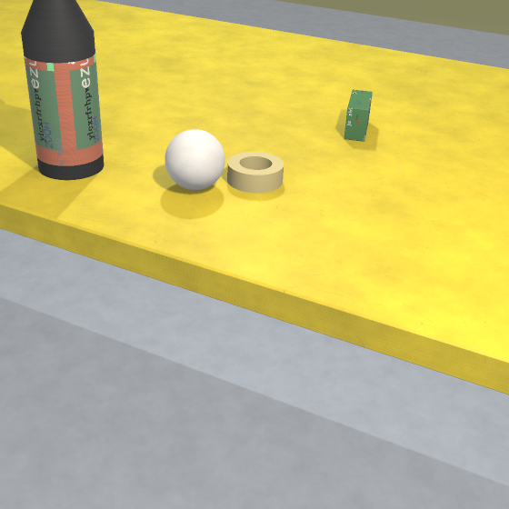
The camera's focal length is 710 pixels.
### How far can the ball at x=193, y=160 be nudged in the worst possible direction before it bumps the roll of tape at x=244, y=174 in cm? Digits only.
0.7

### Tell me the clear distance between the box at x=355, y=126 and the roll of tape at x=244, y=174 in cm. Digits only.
12.5

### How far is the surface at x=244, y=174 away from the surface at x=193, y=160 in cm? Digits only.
5.5

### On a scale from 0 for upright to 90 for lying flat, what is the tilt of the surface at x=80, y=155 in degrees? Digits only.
0

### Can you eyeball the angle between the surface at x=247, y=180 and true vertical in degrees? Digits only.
0

